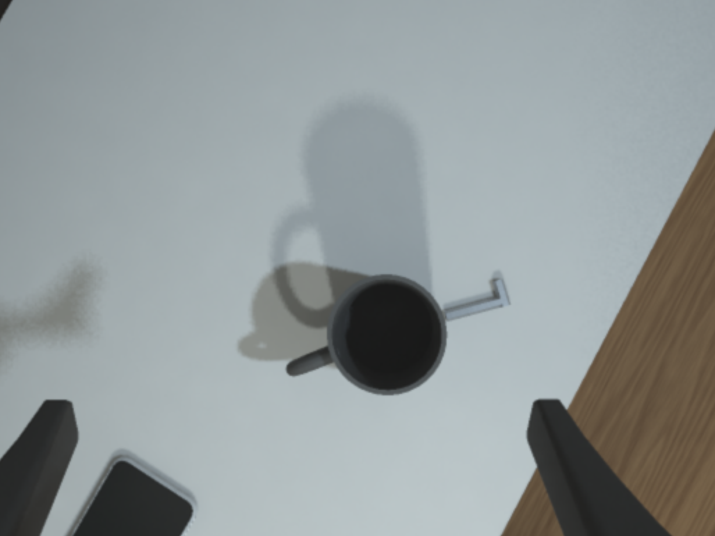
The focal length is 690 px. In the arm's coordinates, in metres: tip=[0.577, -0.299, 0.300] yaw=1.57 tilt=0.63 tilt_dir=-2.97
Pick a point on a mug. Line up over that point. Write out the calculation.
Mug: pixel (381, 336)
Where the gripper would land if lowered vertically: (370, 335)
Error right in the image ≈ 0.008 m
Error up in the image ≈ -0.001 m
Image right, in the arm's axes = (cos(yaw), sin(yaw)) = (cos(1.57), sin(1.57)) = (0.001, 1.000)
Image up, in the arm's axes = (-sin(yaw), cos(yaw)) = (-1.000, 0.001)
Move = error right × image right + error up × image up = 0.008 × (0.001, 1.000) + (-0.001) × (-1.000, 0.001) = (0.001, 0.008) m
New position = tip + move = (0.577, -0.299) + (0.001, 0.008) = (0.578, -0.291) m
Distance to move = √(0.001² + 0.008²) = 0.008 m
Lined up already (within 0.02 m)? 0.008 < 0.02, so yes
